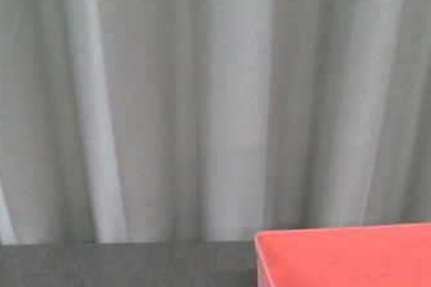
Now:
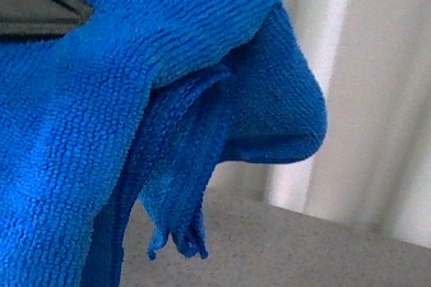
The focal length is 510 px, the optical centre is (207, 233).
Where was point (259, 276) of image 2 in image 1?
out of view
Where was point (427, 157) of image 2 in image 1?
[209, 168]
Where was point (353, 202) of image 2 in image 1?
[167, 221]
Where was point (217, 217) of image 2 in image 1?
[53, 263]
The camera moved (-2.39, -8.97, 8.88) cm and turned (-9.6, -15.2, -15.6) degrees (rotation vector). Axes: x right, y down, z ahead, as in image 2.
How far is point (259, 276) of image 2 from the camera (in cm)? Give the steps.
Same point in image 1: out of view, so can't triangulate
Depth by eye: about 55.3 cm
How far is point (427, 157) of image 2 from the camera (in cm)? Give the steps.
Same point in image 1: (209, 168)
Lens distortion: small
With the camera's turn undone = (209, 168) rotated by (9.6, 15.2, 15.6) degrees = (380, 97)
Shift in y = 97 - 157 = -60 px
Pixels from centre = 97 - 233 = -136 px
Depth = (focal length * move down - pixels from centre * move ahead) / shift = (510 * (-8.97) - (-136) * 8.88) / (-60) = (-4574.7 - (-1207.68)) / (-60) = -3367.02 / (-60) = 56.1 cm
